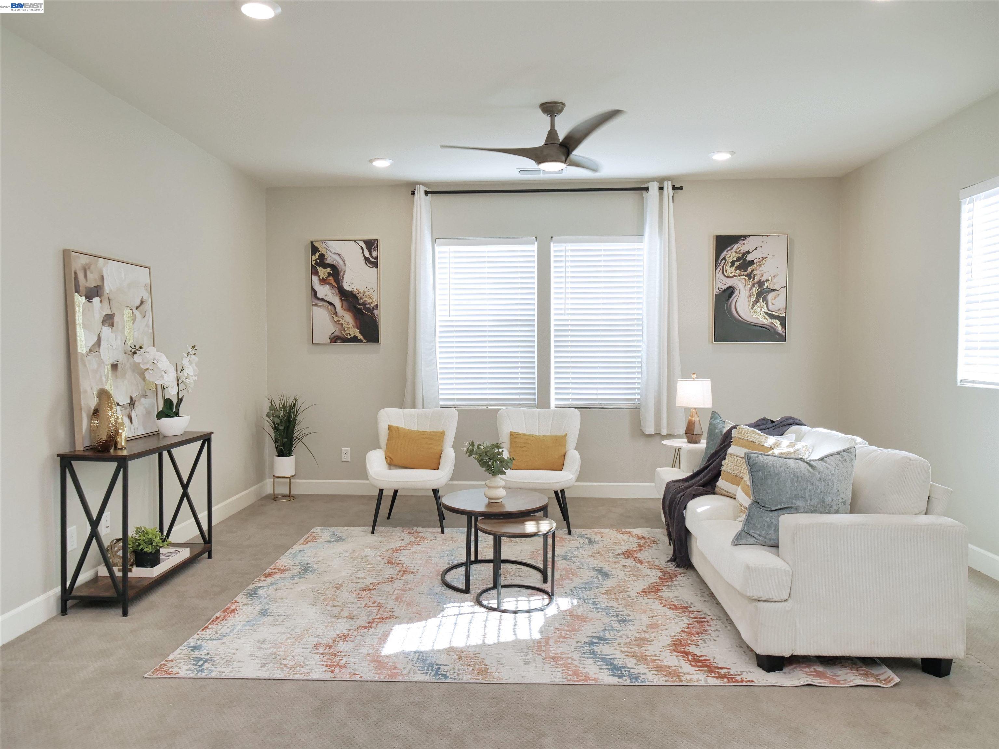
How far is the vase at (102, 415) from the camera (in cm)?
348.5
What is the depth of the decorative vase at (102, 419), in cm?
348.5
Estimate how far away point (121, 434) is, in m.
3.674
